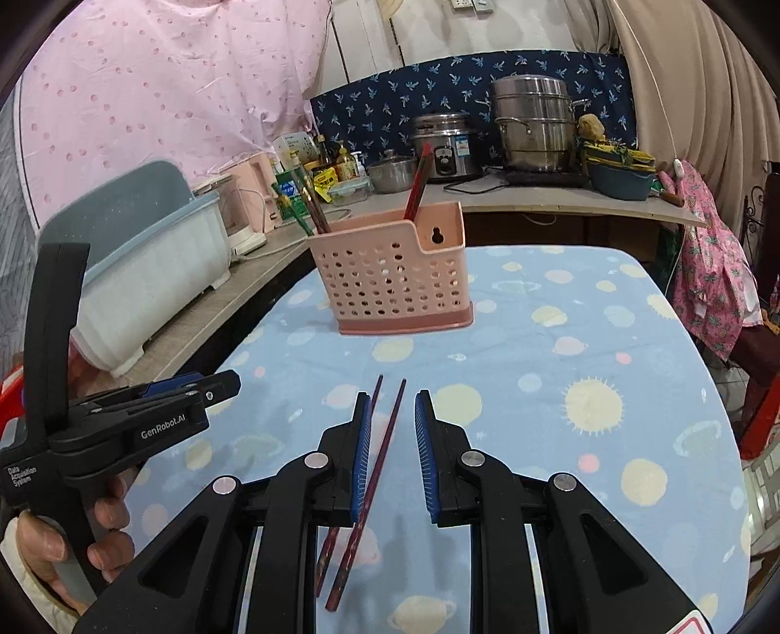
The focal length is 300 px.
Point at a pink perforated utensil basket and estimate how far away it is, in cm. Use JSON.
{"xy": [394, 276], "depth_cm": 34.6}
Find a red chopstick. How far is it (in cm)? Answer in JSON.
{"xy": [347, 560], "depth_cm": 17.6}
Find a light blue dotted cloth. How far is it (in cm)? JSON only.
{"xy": [575, 370], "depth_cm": 27.0}
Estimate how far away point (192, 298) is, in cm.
48.3
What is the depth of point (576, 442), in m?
0.21
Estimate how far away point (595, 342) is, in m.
0.29
